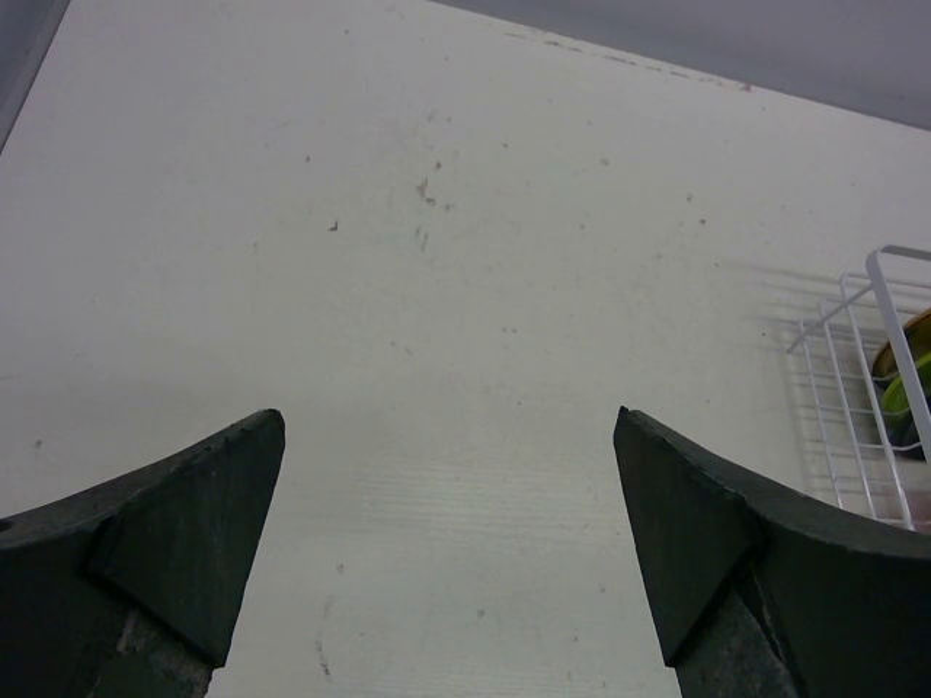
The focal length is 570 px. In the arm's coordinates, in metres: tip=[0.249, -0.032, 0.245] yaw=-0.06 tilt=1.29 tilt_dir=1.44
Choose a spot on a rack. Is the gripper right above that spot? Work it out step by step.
Rack: pixel (888, 306)
Going straight down, the gripper lands at: (368, 548)
Error right in the picture: about 0.344 m
Error up in the picture: about 0.159 m
Picture right, in the arm's axes = (cos(yaw), sin(yaw)) = (cos(-0.06), sin(-0.06)) = (0.998, -0.060)
Picture up, in the arm's axes = (-sin(yaw), cos(yaw)) = (0.060, 0.998)
Move = error right * picture right + error up * picture up = 0.344 * (0.998, -0.060) + 0.159 * (0.060, 0.998) = (0.353, 0.138) m
Goal = tip + move = (0.249, -0.032) + (0.353, 0.138) = (0.602, 0.106) m
Distance to move = sqrt(0.353^2 + 0.138^2) = 0.379 m
Lined up (within 0.02 m)? 0.379 >= 0.02, so no
